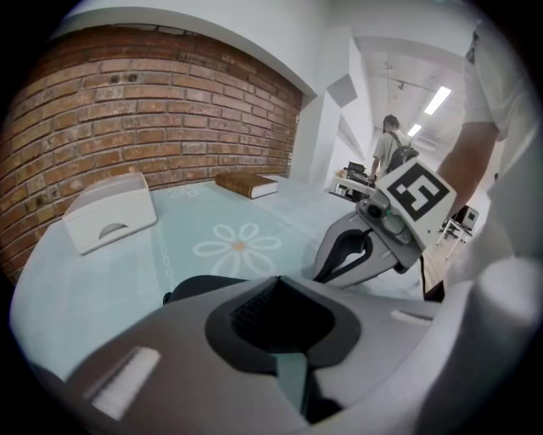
pixel (357,260) depth (from camera)	13 centimeters
depth of pixel (353,152)	248 centimeters
depth of pixel (382,221)	12 centimeters
viewer distance to pixel (232,127)	57 centimeters
